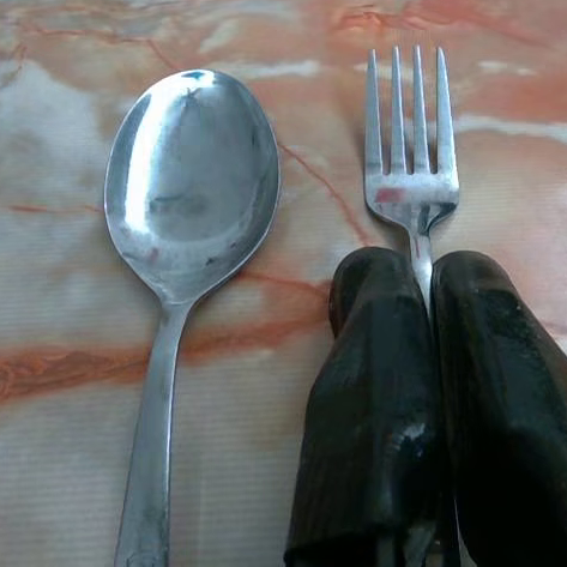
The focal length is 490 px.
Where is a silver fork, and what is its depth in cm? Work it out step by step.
Location: (414, 200)
Edges: (365, 180), (457, 180)
Size in pixels = 457 − 365 = 92 px
Physical size ≈ 2.3 cm
Depth = focal length × physical size ÷ size in pixels = 490 × 2.3 ÷ 92 = 12.2 cm
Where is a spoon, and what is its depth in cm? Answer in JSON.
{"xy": [192, 174], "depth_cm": 12.0}
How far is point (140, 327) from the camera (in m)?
0.105
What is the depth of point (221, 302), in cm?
10.7
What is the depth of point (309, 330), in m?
0.103
